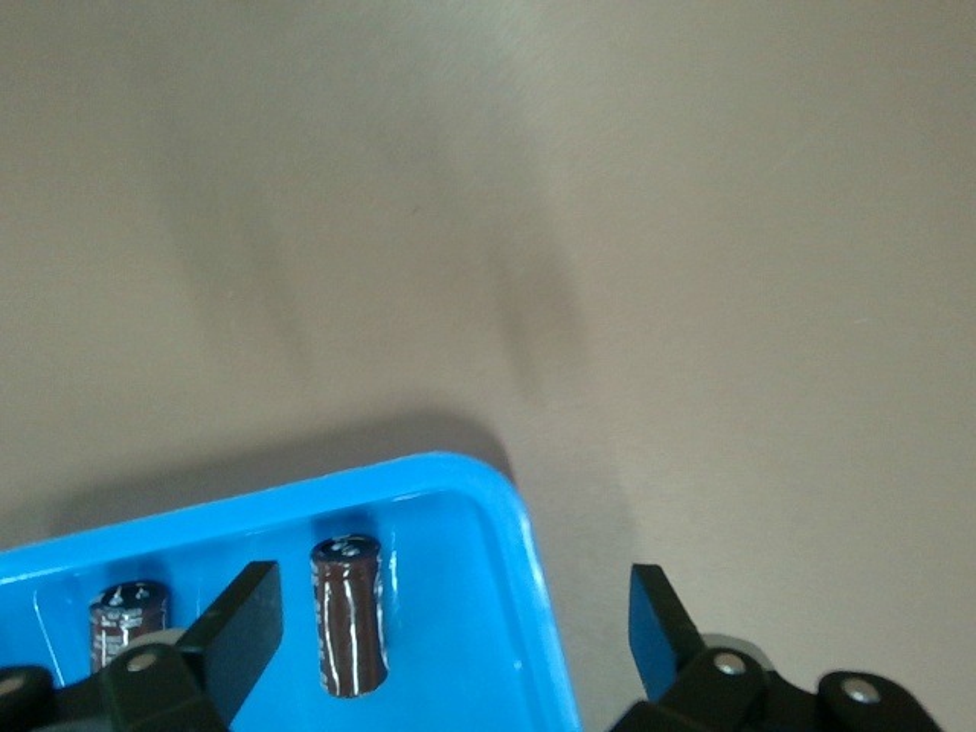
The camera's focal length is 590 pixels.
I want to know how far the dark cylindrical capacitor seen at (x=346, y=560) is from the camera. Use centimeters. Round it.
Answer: The z-distance from the camera to the dark cylindrical capacitor seen at (x=346, y=560) is 23 cm.
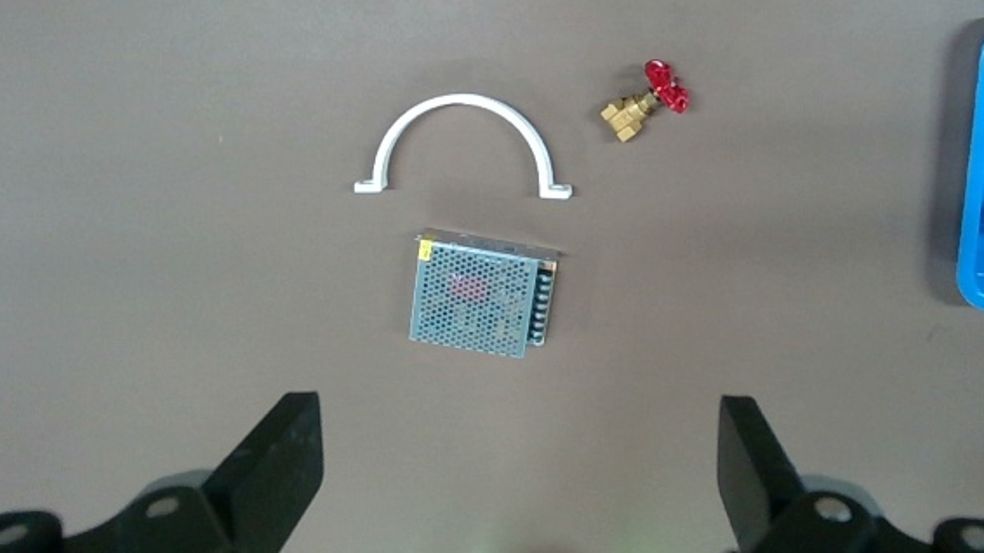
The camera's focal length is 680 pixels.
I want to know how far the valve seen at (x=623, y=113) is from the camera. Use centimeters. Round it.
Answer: The z-distance from the camera to the valve seen at (x=623, y=113) is 59 cm.
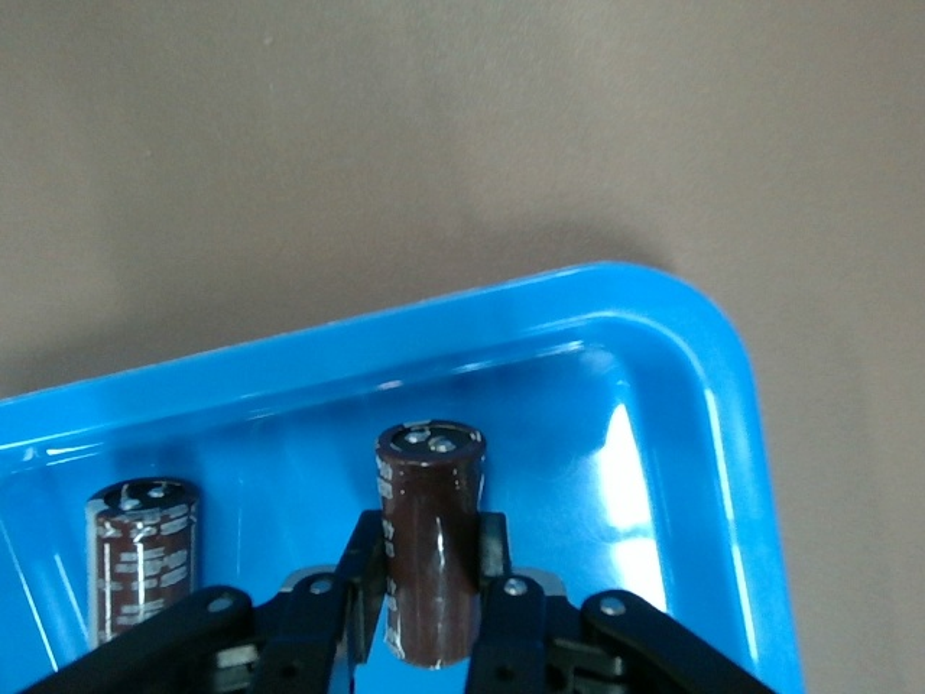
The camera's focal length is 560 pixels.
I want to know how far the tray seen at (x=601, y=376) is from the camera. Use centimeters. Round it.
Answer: The z-distance from the camera to the tray seen at (x=601, y=376) is 16 cm.
